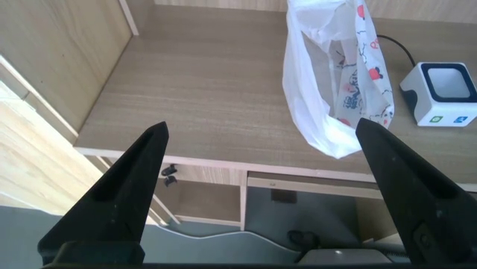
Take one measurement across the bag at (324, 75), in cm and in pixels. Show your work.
Actual size ~ 19.9 cm
Endpoints: (283, 87), (383, 60)
Size in pixels = sqrt((383 - 283)**2 + (87 - 60)**2) = 104 px
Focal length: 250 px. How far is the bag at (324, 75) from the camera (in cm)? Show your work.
Depth = focal length * actual size / size in pixels = 250 * 19.9 / 104 = 47.8 cm
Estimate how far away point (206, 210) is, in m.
0.978
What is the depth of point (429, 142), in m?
0.462
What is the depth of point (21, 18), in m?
0.335
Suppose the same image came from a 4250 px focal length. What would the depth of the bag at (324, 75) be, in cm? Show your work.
Depth = focal length * actual size / size in pixels = 4250 * 19.9 / 104 = 813.2 cm
